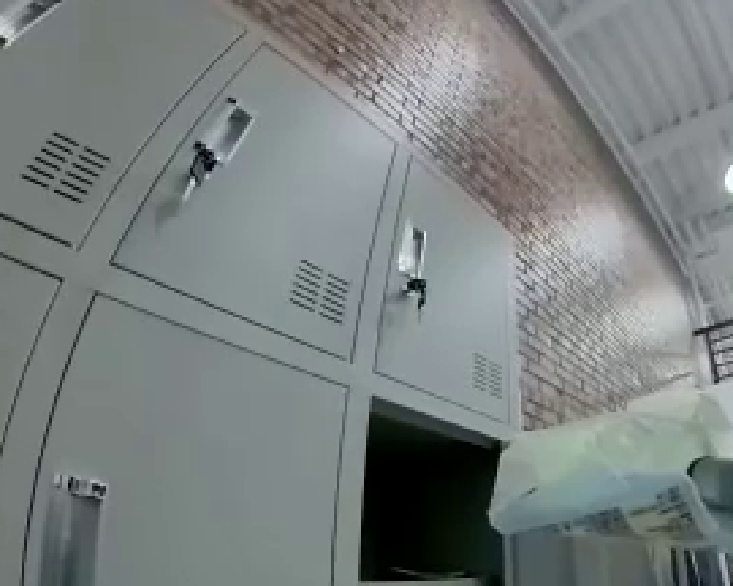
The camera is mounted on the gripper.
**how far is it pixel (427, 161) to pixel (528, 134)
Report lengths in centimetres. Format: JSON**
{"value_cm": 190}

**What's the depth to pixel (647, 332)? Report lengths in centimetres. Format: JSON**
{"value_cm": 262}

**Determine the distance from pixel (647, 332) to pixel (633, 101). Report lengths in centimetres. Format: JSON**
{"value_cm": 271}

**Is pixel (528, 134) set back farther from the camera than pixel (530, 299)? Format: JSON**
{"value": true}

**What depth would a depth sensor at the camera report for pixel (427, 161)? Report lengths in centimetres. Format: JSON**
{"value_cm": 77}

